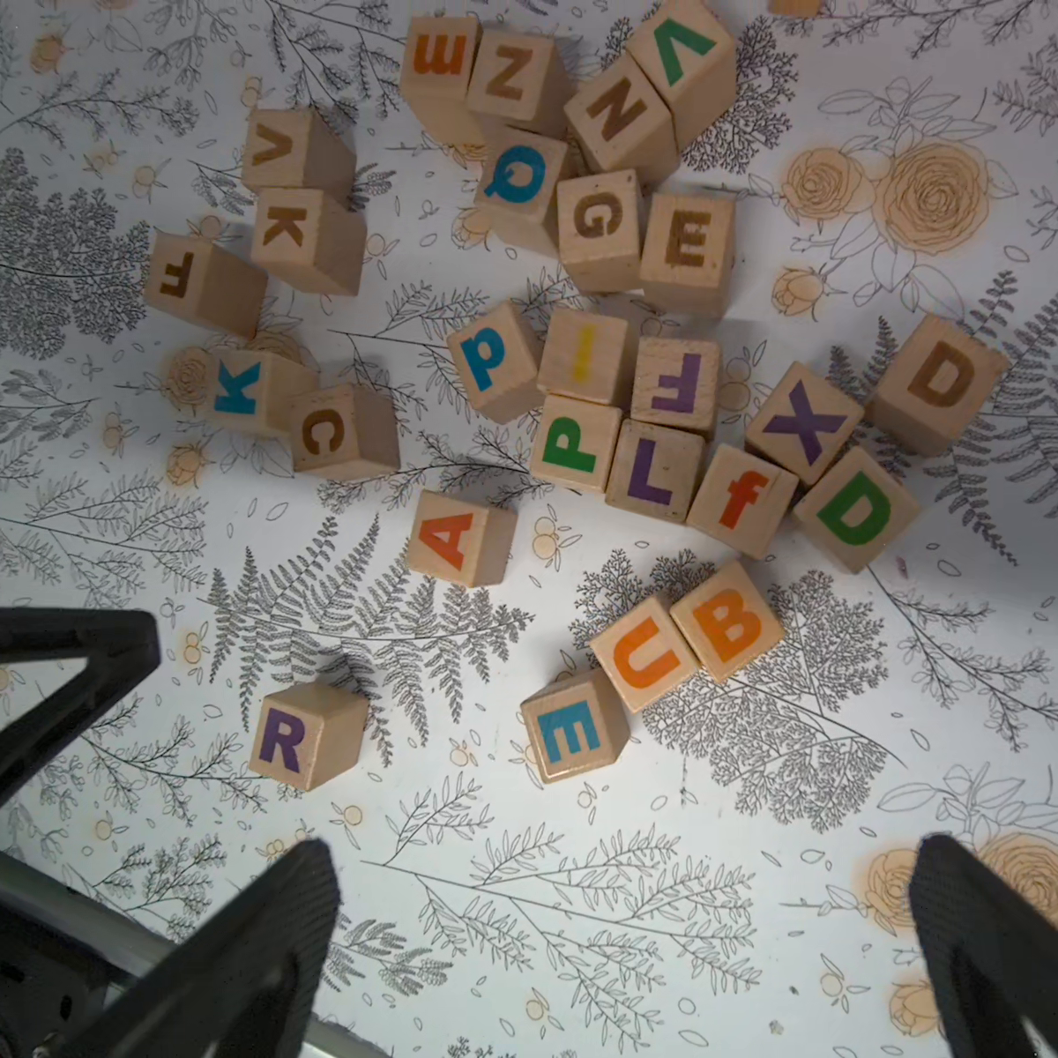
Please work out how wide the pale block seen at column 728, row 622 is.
I'd estimate 29 millimetres.

